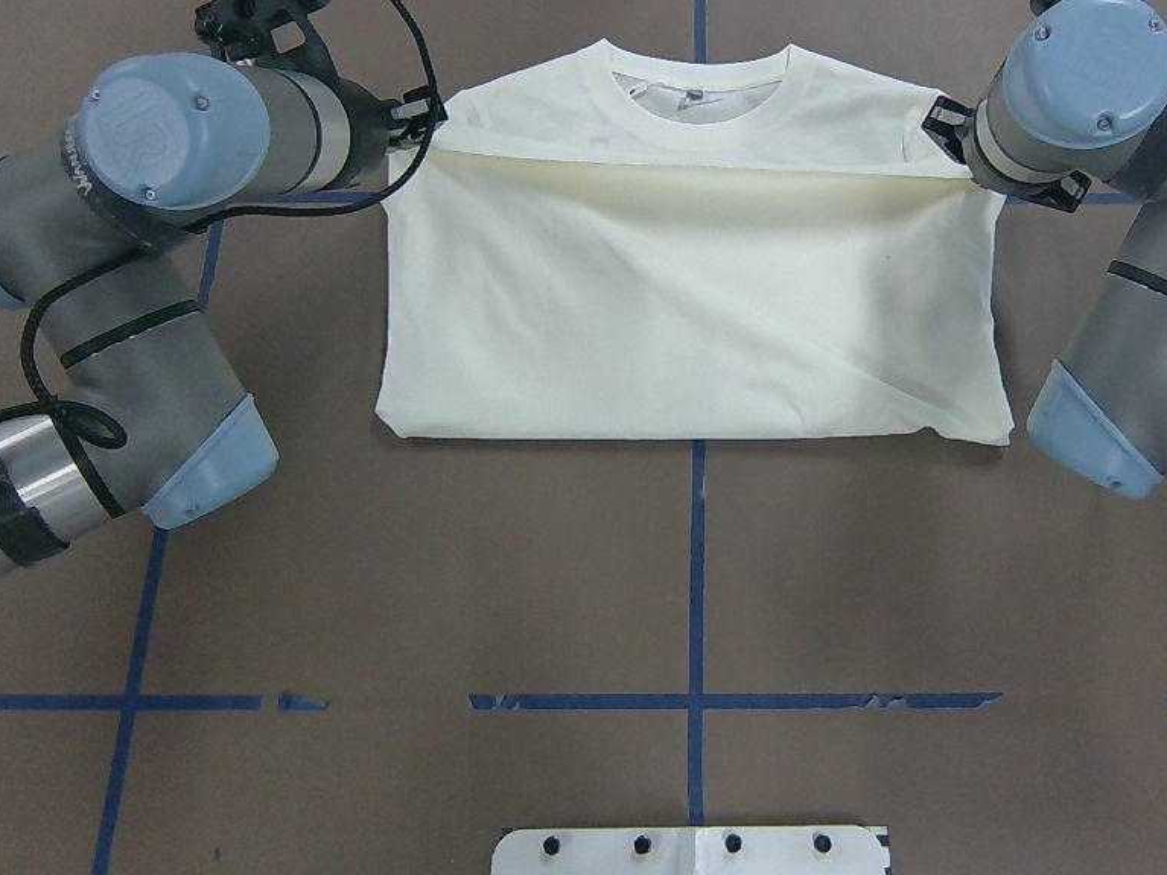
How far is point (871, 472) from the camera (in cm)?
82.0
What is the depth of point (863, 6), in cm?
97.4
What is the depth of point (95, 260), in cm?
56.1
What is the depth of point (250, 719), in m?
0.750
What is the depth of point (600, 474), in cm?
81.8
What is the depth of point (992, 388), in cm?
81.9
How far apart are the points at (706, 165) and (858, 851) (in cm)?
52.4
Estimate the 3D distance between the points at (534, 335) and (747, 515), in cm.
21.8
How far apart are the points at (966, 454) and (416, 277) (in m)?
0.454
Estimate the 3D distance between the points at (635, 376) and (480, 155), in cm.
22.0
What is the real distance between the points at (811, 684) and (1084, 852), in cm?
21.3
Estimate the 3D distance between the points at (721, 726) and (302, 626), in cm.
31.1
